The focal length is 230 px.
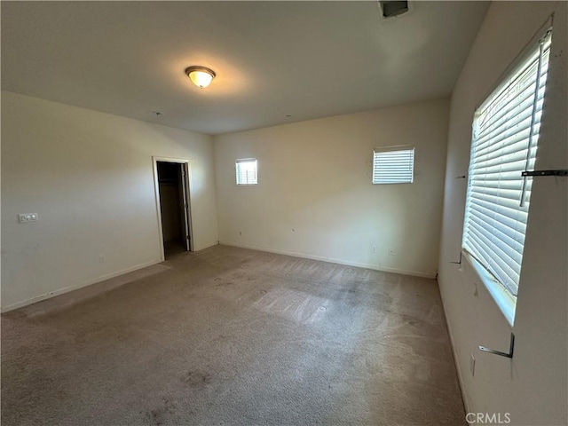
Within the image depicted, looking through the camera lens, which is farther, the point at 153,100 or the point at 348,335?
the point at 153,100

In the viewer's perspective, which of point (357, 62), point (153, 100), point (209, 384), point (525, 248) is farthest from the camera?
point (153, 100)

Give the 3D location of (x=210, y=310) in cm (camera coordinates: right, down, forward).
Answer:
(-88, 117, 276)

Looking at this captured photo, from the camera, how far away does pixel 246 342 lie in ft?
7.20

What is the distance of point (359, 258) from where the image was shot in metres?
4.05

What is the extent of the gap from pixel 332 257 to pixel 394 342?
2.20m

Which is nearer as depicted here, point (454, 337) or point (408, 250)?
point (454, 337)

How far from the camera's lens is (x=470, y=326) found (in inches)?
62.0

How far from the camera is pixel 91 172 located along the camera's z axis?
348 centimetres

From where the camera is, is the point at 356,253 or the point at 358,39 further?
the point at 356,253

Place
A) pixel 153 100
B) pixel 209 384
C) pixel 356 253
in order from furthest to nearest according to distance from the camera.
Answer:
pixel 356 253 → pixel 153 100 → pixel 209 384

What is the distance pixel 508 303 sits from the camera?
3.53 feet

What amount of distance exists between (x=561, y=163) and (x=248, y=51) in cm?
215

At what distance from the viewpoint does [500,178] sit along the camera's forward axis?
4.16 ft

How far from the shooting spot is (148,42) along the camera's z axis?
184 cm

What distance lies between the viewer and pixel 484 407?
1.21 meters

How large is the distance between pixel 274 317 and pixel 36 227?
3.32 meters

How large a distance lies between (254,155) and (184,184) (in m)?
1.69

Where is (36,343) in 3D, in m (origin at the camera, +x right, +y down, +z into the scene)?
(-2.39, 1.27, 2.21)

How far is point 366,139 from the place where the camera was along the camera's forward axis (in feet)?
12.3

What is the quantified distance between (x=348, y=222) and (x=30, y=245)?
458 centimetres

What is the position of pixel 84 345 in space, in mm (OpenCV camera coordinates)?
(-1897, 1264, 2174)

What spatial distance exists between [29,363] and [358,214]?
4.20 m
